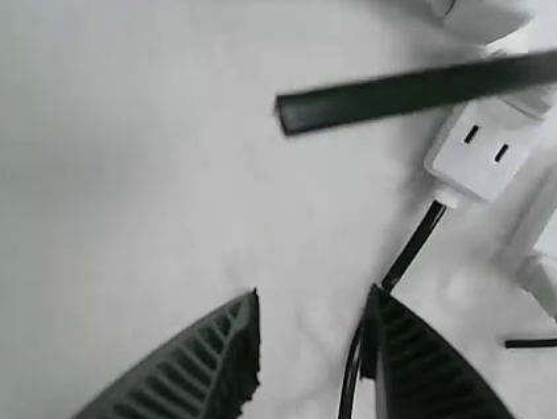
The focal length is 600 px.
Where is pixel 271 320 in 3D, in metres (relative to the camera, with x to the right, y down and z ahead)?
(-0.003, 0.042, 0.229)

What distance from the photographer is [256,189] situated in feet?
0.723

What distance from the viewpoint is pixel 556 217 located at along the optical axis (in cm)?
20.3

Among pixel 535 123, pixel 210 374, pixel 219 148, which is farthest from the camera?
pixel 219 148

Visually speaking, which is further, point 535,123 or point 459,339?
point 459,339

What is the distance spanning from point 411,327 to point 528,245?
111 mm

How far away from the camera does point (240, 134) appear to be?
0.218 m

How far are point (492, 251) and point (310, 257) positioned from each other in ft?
0.212

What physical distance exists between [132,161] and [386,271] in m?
0.103

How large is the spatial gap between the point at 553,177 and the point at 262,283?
109mm

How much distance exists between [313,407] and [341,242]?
0.066 m

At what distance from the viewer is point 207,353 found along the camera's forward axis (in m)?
0.107

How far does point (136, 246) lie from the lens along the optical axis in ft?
0.757

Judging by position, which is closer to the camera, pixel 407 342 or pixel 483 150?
pixel 407 342

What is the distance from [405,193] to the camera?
0.704ft

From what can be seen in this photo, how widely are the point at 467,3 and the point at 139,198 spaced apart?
5.22 inches

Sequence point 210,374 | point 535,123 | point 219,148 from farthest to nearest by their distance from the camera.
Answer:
point 219,148, point 535,123, point 210,374

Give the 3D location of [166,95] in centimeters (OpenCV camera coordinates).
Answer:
(-4.1, -4.2, 21.9)

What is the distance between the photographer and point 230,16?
0.212m

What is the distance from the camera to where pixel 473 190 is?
195 millimetres

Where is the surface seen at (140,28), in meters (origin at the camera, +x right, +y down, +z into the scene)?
(-0.050, -0.065, 0.217)

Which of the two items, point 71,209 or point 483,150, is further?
point 71,209

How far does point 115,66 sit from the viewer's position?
220mm
